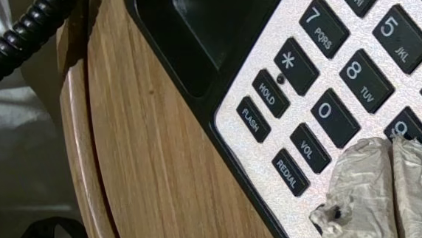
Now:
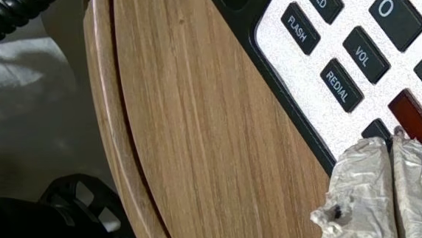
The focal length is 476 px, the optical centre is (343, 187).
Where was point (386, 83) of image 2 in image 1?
[328, 175]
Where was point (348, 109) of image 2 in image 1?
[297, 194]
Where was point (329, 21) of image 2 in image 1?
[277, 116]
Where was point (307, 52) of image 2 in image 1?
[259, 140]
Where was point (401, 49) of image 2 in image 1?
[339, 147]
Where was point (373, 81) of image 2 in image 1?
[317, 171]
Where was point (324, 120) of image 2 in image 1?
[277, 200]
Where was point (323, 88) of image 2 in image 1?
[274, 173]
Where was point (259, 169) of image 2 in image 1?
[225, 232]
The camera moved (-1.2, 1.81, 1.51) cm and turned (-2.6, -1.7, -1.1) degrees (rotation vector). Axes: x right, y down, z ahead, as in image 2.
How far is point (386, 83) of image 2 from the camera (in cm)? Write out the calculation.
Same point in image 1: (328, 175)
Lens distortion: small
Without the rotation = (328, 175) rotated by (2.6, 1.7, 1.1) degrees = (343, 153)
Disparity in y = 153 − 83 = 70 px
Pixels from centre = 153 − 187 = -34 px
Depth = (focal length × move down − pixels from centre × move ahead) ÷ disparity = (476 × 1.81 − (-34) × 1.51) ÷ 70 = (861.56 − (-51.34)) ÷ 70 = 912.9 ÷ 70 = 13.0 cm
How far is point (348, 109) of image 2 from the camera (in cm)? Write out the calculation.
Same point in image 1: (297, 194)
Lens distortion: small
Without the rotation = (297, 194) rotated by (2.6, 1.7, 1.1) degrees = (311, 172)
Disparity in y = 172 − 109 = 63 px
Pixels from centre = 172 − 187 = -15 px
Depth = (focal length × move down − pixels from centre × move ahead) ÷ disparity = (476 × 1.81 − (-15) × 1.51) ÷ 63 = (861.56 − (-22.65)) ÷ 63 = 884.21 ÷ 63 = 14.0 cm
